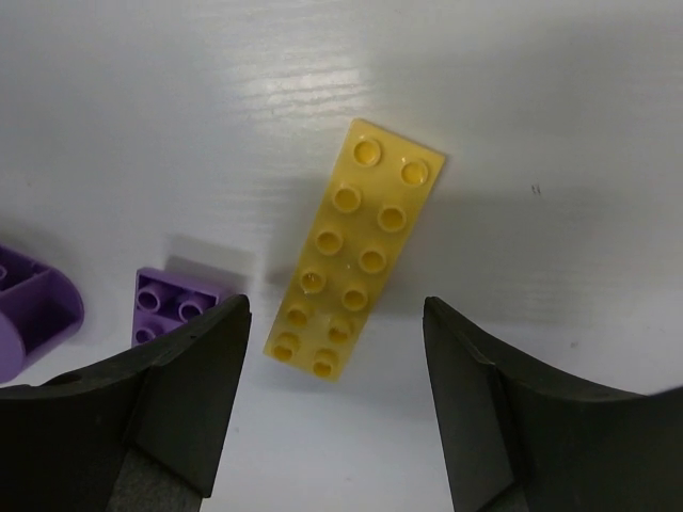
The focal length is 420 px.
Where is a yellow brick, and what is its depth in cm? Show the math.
Position in the image: (354, 246)
Endpoints: (307, 234), (391, 269)
Size in pixels = √((391 − 307)² + (269 − 234)²) = 91 px
Physical size ≈ 3.1 cm
Distance = focal length × physical size ÷ size in pixels = 420 × 3.1 ÷ 91 = 14.3 cm
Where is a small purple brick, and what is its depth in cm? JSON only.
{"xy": [176, 306], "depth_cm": 15.0}
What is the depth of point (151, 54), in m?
0.138
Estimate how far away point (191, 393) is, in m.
0.098
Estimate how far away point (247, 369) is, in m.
0.178
